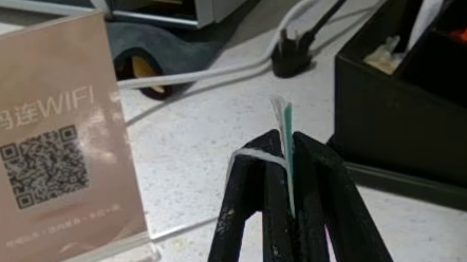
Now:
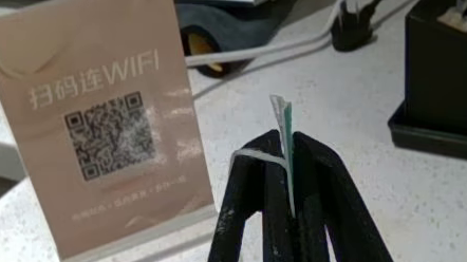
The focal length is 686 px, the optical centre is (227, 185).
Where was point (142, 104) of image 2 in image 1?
[76, 136]
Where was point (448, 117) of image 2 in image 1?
[373, 152]
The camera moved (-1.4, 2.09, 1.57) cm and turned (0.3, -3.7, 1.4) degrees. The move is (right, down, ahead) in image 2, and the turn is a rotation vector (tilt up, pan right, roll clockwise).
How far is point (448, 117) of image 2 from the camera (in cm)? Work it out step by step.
Match in image 1: (373, 152)
Lens distortion: small
Without the rotation = (373, 152) rotated by (-0.3, 3.7, -1.4) degrees = (419, 151)
Parallax in y = 151 − 117 = 34 px
Pixels from centre = 151 − 185 = -34 px
Depth = (focal length × move down − pixels from centre × move ahead) / parallax = (686 × 2.09 − (-34) × 1.57) / 34 = (1433.74 − (-53.38)) / 34 = 1487.12 / 34 = 43.7 cm
